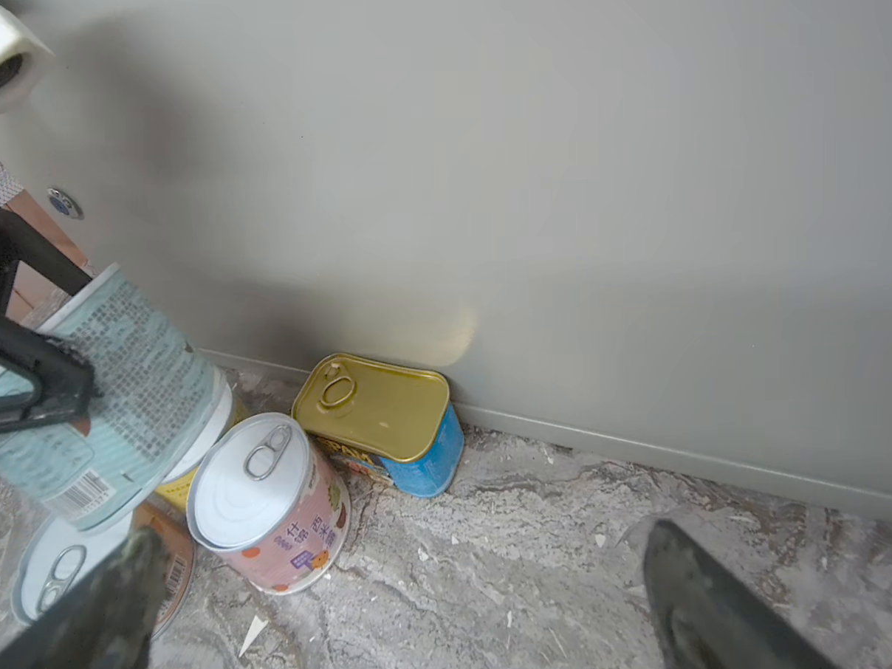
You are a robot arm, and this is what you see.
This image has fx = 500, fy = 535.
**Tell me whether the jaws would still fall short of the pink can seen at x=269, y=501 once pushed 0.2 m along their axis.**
No

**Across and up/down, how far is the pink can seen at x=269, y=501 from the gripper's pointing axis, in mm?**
67 mm to the left / 133 mm down

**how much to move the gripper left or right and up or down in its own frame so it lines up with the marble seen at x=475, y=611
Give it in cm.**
4.0 cm to the right / 16.9 cm down

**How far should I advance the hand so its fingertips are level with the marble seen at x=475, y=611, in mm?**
88 mm

